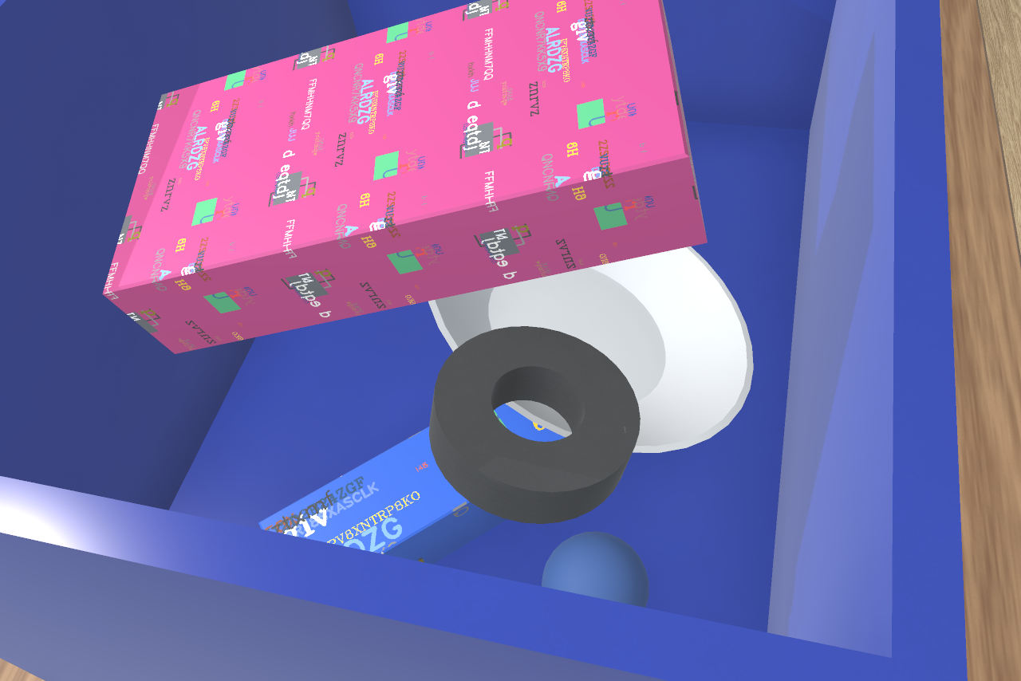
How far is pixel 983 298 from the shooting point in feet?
1.447

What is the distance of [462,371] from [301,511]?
0.120 meters

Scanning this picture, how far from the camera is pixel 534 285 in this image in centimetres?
39.1

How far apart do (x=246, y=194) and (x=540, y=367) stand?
0.369ft

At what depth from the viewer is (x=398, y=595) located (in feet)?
0.511

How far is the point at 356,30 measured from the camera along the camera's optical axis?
0.544 metres

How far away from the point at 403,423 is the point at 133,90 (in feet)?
0.626

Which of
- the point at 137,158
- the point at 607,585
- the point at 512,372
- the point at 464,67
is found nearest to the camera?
the point at 464,67

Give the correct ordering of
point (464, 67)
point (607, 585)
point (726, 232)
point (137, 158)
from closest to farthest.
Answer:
point (464, 67)
point (607, 585)
point (137, 158)
point (726, 232)

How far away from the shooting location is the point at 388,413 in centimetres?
43.8

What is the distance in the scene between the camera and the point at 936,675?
0.138 metres

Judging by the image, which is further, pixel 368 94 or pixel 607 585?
pixel 607 585

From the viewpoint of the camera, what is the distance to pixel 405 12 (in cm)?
52.4

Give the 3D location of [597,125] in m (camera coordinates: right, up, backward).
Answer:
(0.023, 0.057, -0.233)

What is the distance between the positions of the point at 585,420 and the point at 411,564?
0.141 meters

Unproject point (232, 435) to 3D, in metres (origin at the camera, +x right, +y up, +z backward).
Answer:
(-0.140, -0.048, -0.441)

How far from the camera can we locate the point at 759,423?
1.348 ft

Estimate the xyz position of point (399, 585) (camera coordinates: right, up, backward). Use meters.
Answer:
(-0.020, -0.044, -0.157)

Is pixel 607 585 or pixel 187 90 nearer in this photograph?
pixel 187 90

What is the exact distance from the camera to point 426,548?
374 mm

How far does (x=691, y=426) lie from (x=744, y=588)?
0.252 ft

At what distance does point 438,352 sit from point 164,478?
0.145m

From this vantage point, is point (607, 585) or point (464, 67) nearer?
point (464, 67)
